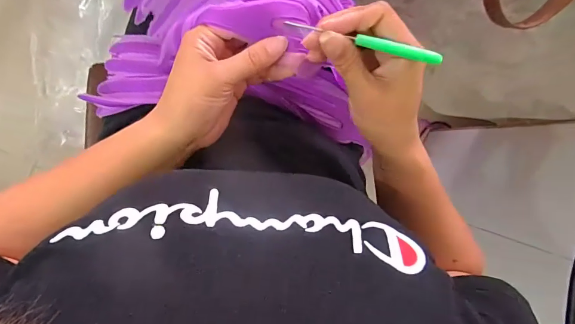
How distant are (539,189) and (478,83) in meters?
0.24

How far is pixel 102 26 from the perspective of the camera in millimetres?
619

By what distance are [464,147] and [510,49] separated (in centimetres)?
44.6

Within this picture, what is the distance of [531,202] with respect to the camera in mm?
688

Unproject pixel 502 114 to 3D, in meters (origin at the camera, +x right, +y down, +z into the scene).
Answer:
(0.454, -0.100, 0.723)

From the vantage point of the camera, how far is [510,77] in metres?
0.61

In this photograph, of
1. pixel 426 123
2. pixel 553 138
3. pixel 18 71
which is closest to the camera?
pixel 553 138

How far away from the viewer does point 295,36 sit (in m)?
0.27

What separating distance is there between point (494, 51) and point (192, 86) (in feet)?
1.72

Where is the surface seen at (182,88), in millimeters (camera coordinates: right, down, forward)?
(-81, -56, 262)

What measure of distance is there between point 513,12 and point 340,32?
0.36 meters

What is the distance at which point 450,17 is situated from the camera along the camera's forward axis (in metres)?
0.52

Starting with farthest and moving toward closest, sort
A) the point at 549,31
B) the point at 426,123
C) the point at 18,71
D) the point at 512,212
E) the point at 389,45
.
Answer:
the point at 18,71 → the point at 426,123 → the point at 512,212 → the point at 549,31 → the point at 389,45

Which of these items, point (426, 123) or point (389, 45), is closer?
point (389, 45)

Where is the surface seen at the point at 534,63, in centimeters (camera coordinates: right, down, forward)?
(39.3, -15.7, 54.5)

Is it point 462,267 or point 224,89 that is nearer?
point 224,89

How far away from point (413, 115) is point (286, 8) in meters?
0.13

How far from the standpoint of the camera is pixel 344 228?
0.23m

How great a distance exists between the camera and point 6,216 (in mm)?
283

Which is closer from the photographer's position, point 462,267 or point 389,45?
point 389,45

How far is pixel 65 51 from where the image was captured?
789 mm

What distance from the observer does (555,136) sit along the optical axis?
2.133 ft

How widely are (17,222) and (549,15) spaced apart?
1.866ft
